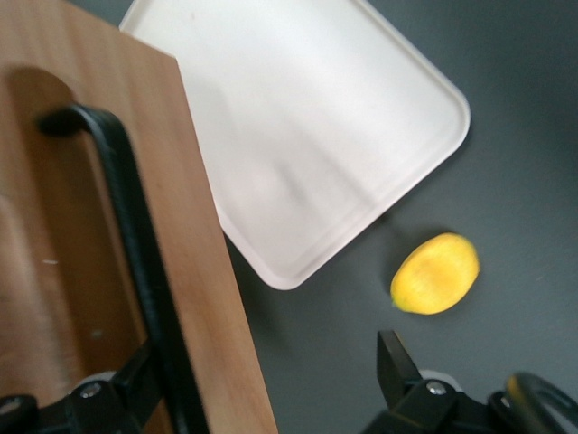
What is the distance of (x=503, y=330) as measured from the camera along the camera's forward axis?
31.9cm

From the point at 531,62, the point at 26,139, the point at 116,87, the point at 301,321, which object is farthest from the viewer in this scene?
the point at 301,321

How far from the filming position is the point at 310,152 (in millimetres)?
365

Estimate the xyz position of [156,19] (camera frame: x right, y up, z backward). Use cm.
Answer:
(-16.4, 23.8, -41.4)

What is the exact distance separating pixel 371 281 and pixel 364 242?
1.62 inches

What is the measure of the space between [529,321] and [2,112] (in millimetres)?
394

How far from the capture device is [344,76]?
1.123ft

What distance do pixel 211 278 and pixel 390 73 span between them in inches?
10.06

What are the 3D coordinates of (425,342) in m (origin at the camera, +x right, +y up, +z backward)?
(0.133, -0.125, -0.347)

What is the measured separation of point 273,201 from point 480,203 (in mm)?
206

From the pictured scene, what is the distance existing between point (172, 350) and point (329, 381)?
30.8cm

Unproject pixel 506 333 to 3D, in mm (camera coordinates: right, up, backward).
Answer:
(197, -107, -319)

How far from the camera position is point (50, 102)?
0.482 feet

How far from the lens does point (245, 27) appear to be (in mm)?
374

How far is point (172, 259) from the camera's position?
6.82 inches

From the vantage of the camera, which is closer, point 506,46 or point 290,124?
point 506,46

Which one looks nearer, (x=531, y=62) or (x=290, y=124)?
(x=531, y=62)

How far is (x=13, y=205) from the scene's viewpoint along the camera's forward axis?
0.13 meters

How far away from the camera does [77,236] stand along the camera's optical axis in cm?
14.2

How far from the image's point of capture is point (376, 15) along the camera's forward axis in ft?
1.06

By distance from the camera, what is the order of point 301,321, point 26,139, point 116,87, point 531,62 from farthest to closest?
point 301,321
point 531,62
point 116,87
point 26,139

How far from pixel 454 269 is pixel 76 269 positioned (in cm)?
27.2

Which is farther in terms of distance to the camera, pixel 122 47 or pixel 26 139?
pixel 122 47
